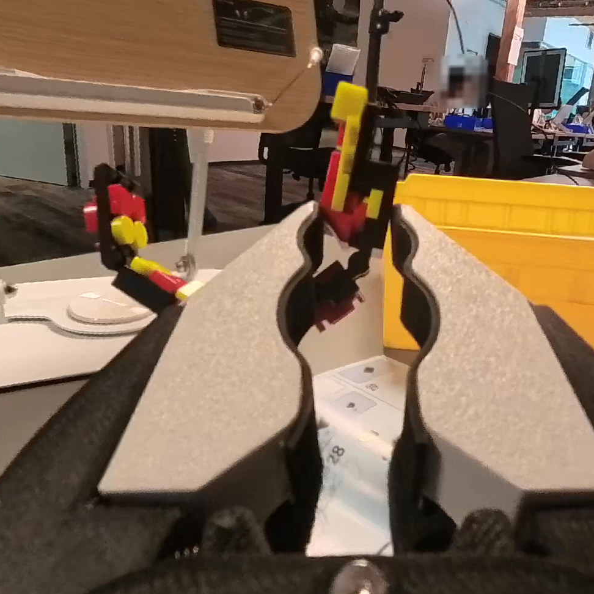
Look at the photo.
the model @ (122, 236) depth value: 141 mm
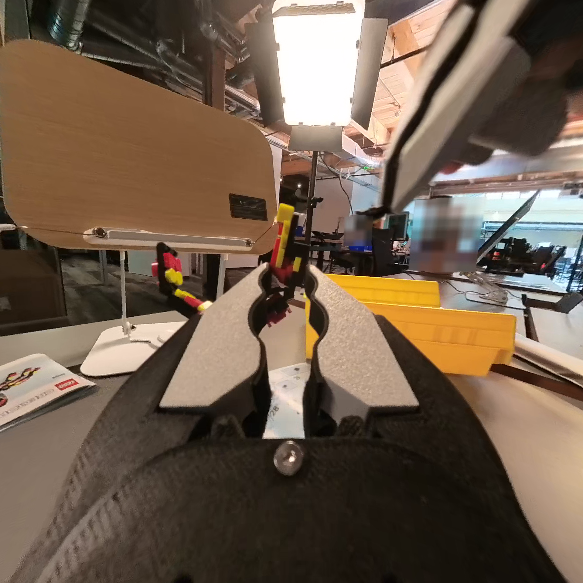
the bright lamp @ (315, 63) depth value: 630 mm
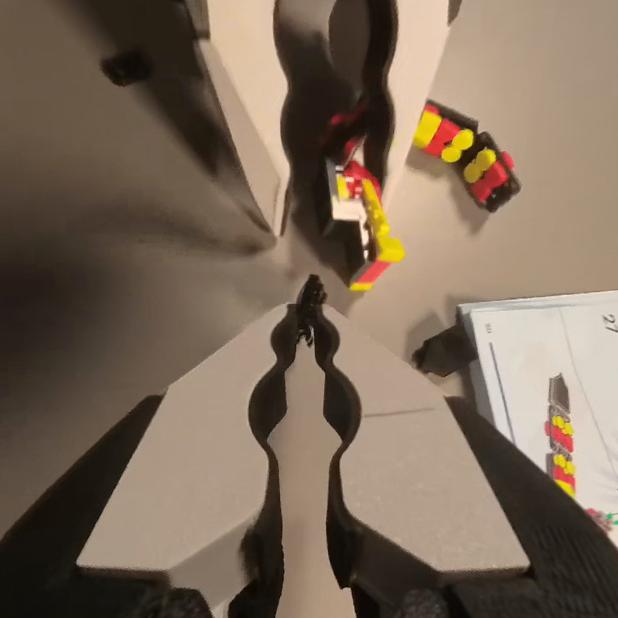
the point at (590, 585) depth value: 59 mm
